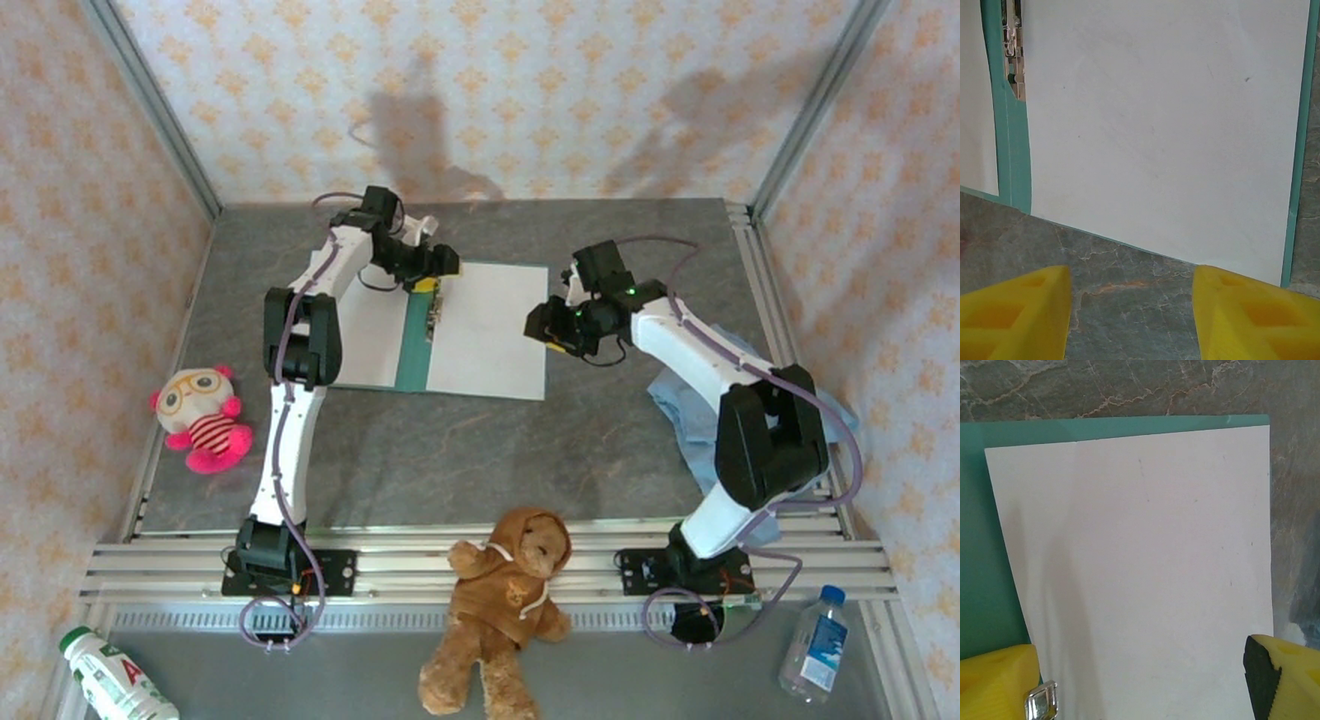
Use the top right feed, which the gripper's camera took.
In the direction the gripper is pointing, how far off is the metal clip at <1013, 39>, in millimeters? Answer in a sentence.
To be level with the metal clip at <1013, 39>, the gripper must still advance 217 mm.
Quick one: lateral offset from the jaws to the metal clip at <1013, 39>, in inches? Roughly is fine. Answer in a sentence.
For the fingers to line up with the metal clip at <1013, 39>, the hand should shift 4 in left.
